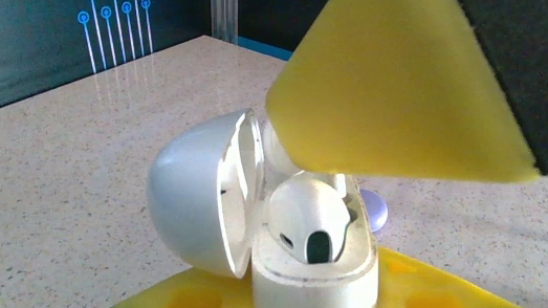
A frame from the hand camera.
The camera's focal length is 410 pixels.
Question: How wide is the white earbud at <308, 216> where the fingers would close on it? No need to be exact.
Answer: 14 mm

